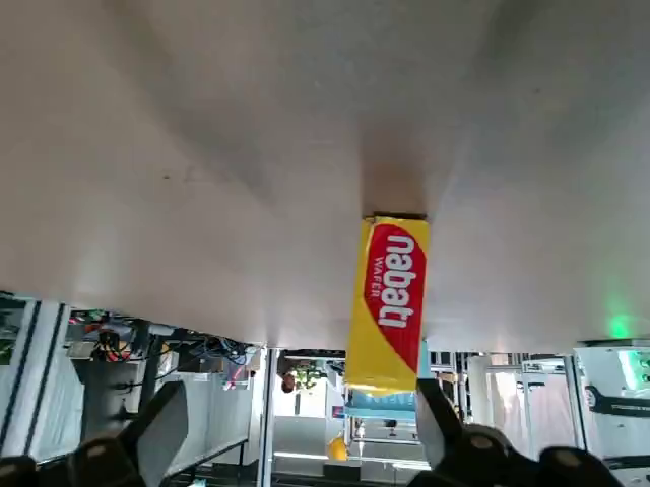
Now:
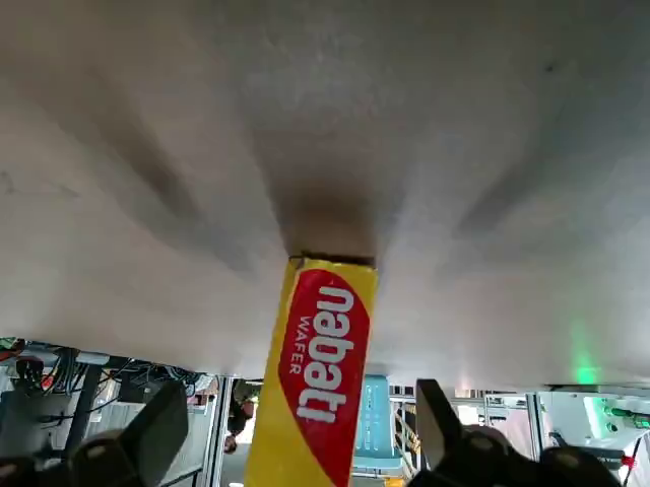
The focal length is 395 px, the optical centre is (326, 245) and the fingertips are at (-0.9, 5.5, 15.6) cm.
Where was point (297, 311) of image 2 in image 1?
[373, 254]
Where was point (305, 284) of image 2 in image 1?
[377, 235]
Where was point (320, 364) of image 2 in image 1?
[392, 289]
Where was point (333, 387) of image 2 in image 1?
[403, 304]
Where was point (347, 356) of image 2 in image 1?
[412, 283]
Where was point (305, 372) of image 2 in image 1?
[382, 295]
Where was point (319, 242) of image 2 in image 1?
[384, 203]
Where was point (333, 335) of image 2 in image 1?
[401, 269]
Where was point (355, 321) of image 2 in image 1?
[416, 259]
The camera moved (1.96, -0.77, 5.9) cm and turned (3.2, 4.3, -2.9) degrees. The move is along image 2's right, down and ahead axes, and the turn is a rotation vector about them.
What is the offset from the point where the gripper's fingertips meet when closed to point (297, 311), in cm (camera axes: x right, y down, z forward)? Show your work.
In image 1: (373, 254)
Lens distortion: small
Without the rotation = (373, 254) rotated by (-3.2, -4.3, 2.9) degrees = (342, 278)
Parallax in x = 342 - 297 = 45 px
Pixels from centre = 342 - 326 = 16 px
Depth = (focal length · move right - pixels from centre · move ahead) / parallax = (395 · 1.96 - 16 · 5.9) / 45 = (774.2 - 94.4) / 45 = 679.8 / 45 = 15.1 cm
Right of the camera = (x - centre x) · depth / focal length = (297 - 326) · 15.1 / 395 = -1.1 cm
Down from the camera = (y - centre y) · depth / focal length = (311 - 245) · 15.1 / 395 = 2.5 cm
From the fingertips = (right, down, depth) - fingertips = (-1.1, 2.5, 15.1) - (-0.9, 5.5, 15.6) = (-0.2, -3.0, -0.5) cm
If I closed now, would that point be between the fingertips? no
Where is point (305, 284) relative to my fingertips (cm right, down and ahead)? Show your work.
In image 1: (377, 235)
Lens distortion: small
Without the rotation = (377, 235) rotated by (-3.2, -4.3, 2.9) degrees = (347, 259)
Parallax in x = 347 - 305 = 42 px
Pixels from centre = 347 - 326 = 21 px
Depth = (focal length · move right - pixels from centre · move ahead) / parallax = (395 · 1.96 - 21 · 5.9) / 42 = (774.2 - 123.9) / 42 = 650.3 / 42 = 15.5 cm
Right of the camera = (x - centre x) · depth / focal length = (305 - 326) · 15.5 / 395 = -0.8 cm
Down from the camera = (y - centre y) · depth / focal length = (284 - 245) · 15.5 / 395 = 1.5 cm
From the fingertips = (right, down, depth) - fingertips = (-0.8, 1.5, 15.5) - (-0.9, 5.5, 15.6) = (0.1, -4.0, -0.1) cm
If I closed now, would that point be between the fingertips? no
